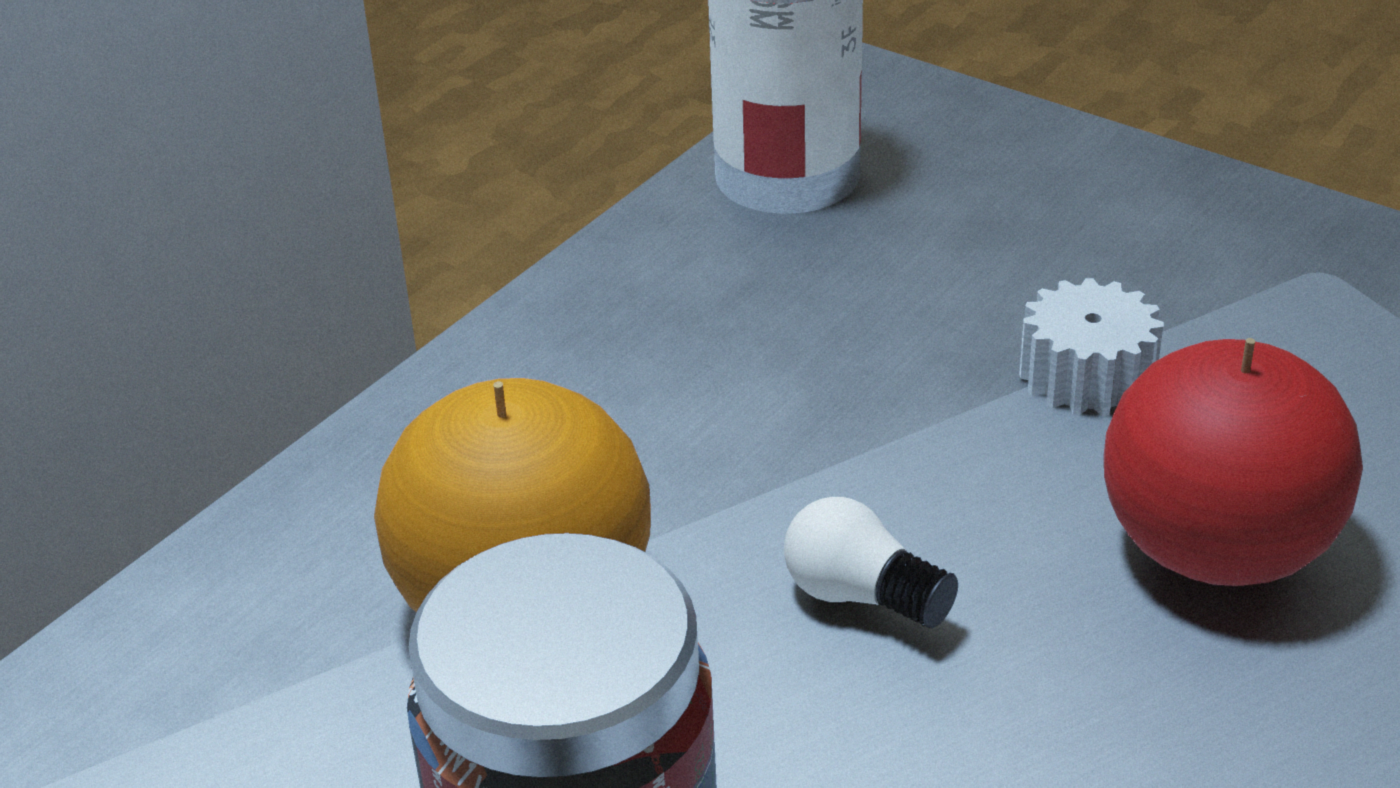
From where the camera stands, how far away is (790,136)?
0.73 meters

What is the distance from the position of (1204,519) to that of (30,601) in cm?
64.5

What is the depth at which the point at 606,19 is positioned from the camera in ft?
7.92

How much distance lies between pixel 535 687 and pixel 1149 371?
0.765 feet

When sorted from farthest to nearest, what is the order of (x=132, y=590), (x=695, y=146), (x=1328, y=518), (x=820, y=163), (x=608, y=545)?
(x=695, y=146), (x=820, y=163), (x=132, y=590), (x=1328, y=518), (x=608, y=545)

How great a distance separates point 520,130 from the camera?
2.23m

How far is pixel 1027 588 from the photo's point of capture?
59.0cm

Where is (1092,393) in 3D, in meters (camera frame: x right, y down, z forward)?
(0.123, 0.000, 0.648)

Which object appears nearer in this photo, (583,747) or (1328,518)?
(583,747)

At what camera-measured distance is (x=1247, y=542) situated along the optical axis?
21.74 inches

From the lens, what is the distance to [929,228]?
73.6cm

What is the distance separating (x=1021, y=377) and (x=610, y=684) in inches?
11.07

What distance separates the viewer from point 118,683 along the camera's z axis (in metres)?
0.57

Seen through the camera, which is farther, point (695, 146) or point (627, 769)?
point (695, 146)

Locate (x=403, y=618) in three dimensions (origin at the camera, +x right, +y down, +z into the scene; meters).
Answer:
(-0.085, 0.064, 0.591)

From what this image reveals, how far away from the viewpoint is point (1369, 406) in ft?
2.13

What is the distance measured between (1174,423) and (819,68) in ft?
0.71

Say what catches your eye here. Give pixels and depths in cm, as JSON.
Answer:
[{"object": "jar", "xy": [560, 672], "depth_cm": 42.2}, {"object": "gear", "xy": [1087, 344], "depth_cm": 64.1}]
